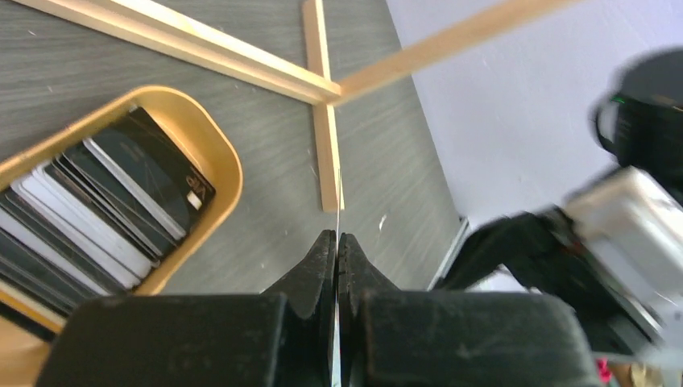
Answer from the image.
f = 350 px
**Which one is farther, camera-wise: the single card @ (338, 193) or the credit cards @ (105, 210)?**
The single card

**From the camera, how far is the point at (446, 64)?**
65.9cm

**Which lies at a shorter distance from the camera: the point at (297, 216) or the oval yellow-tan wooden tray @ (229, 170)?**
The oval yellow-tan wooden tray @ (229, 170)

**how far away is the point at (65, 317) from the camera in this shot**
19.1cm

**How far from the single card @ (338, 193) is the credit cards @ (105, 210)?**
23.4cm

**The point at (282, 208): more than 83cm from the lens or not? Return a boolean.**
False

